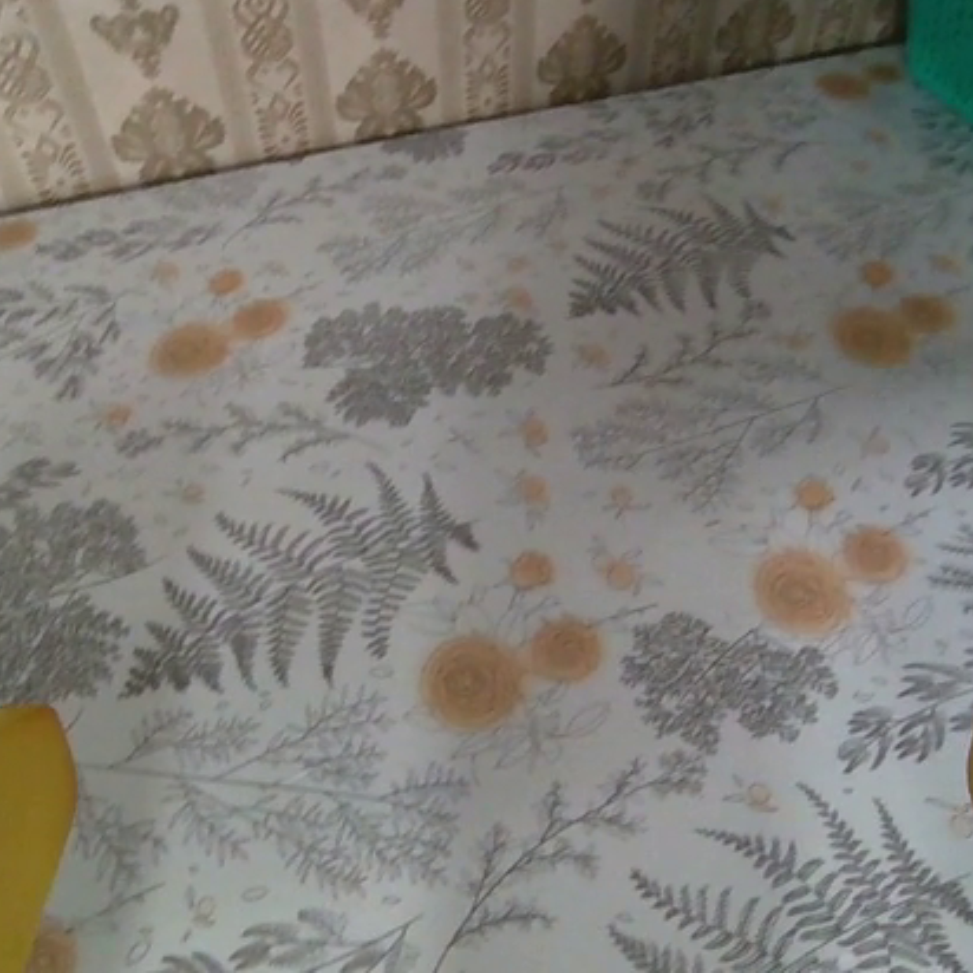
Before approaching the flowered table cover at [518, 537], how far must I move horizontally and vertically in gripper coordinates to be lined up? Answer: right by 0.5 cm, down by 16.0 cm
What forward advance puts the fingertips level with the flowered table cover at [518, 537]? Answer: 27.7 cm
